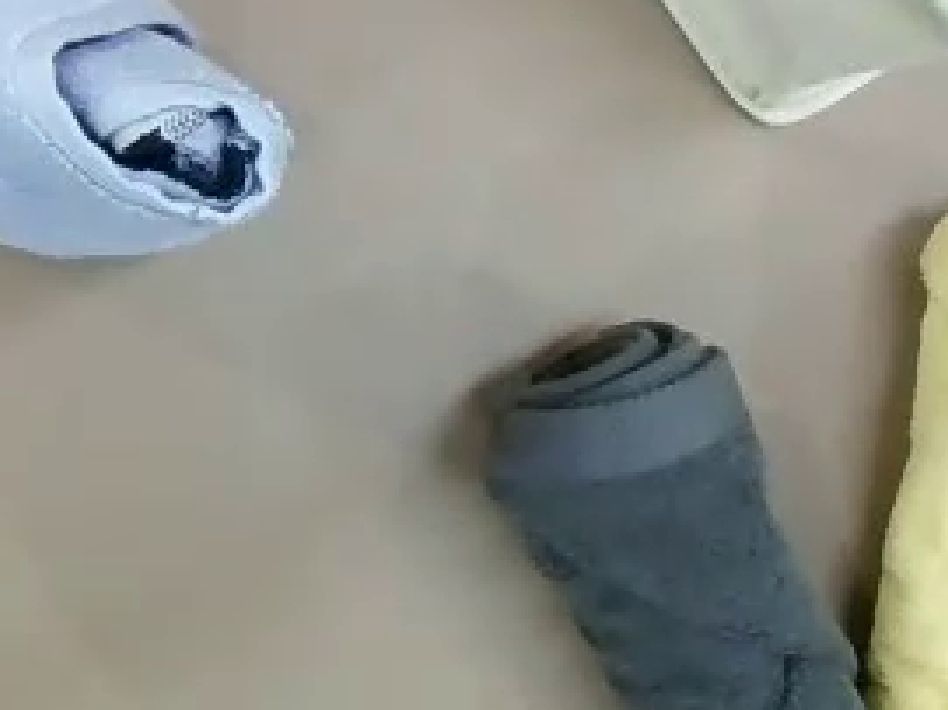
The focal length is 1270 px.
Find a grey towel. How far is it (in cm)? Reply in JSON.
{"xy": [624, 466], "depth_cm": 35.1}
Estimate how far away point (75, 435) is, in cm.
41.3
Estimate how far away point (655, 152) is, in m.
0.412
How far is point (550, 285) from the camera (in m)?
0.418
